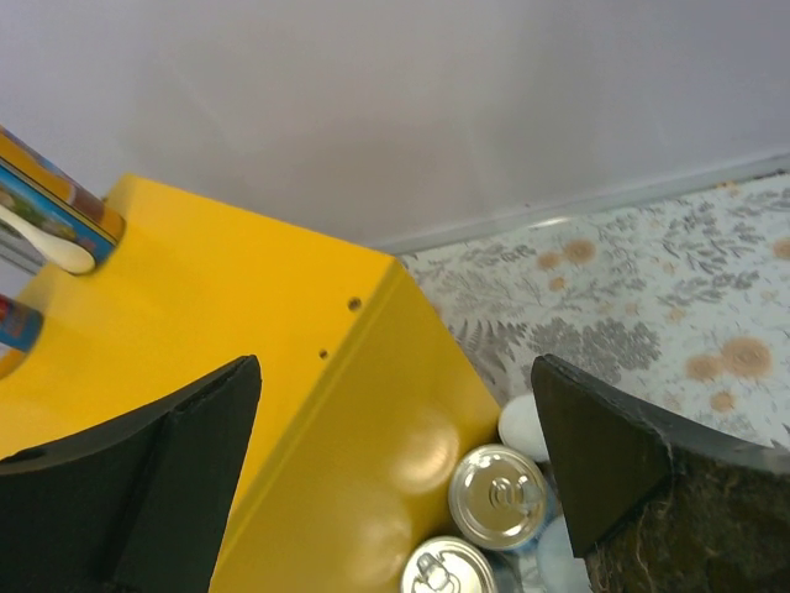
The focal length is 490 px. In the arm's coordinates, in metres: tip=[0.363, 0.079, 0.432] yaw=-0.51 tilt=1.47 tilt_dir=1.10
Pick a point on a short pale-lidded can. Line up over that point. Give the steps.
Short pale-lidded can: pixel (503, 505)
Where the gripper would land: (565, 540)
Error right in the image ≈ -0.037 m
Error up in the image ≈ 0.017 m
Image right, in the arm's axes = (cos(yaw), sin(yaw)) = (cos(-0.51), sin(-0.51)) = (0.873, -0.488)
Image up, in the arm's axes = (-sin(yaw), cos(yaw)) = (0.488, 0.873)
Move = error right × image right + error up × image up = -0.037 × (0.873, -0.488) + 0.017 × (0.488, 0.873) = (-0.024, 0.033) m
New position = tip + move = (0.363, 0.079) + (-0.024, 0.033) = (0.339, 0.112) m
Length of the move = √((-0.024)² + 0.033²) = 0.041 m
Lined up to begin with (within 0.02 m)? 0.041 ≥ 0.02, so no
